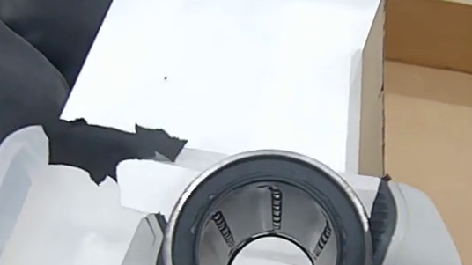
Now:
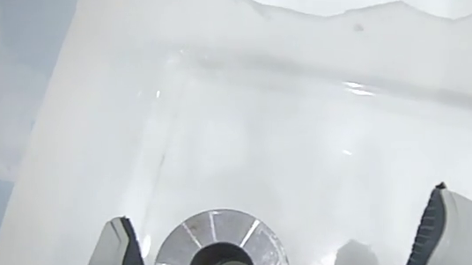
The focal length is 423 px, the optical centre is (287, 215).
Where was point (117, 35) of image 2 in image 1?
[51, 221]
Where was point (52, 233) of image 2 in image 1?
out of view
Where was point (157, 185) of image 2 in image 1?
out of view
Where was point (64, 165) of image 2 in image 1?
out of view
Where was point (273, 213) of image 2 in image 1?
out of view
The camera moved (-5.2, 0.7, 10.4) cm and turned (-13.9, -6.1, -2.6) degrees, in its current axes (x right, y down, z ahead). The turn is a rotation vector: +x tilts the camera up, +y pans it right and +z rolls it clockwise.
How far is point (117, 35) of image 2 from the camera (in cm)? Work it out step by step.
Same point in image 1: (51, 221)
Lens distortion: small
With the camera's turn undone = (51, 221) rotated by (13.9, 6.1, 2.6) degrees = (104, 109)
Shift in y = 109 − 35 = 74 px
Pixels from centre = 109 − 215 = -106 px
Depth = (focal length × move down − pixels from centre × move ahead) / shift = (423 × 0.7 − (-106) × 10.4) / 74 = (296.1 − (-1102.4)) / 74 = 1398.5 / 74 = 18.9 cm
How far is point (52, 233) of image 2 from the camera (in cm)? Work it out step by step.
Same point in image 1: out of view, so can't triangulate
Estimated depth ≈ 16.6 cm
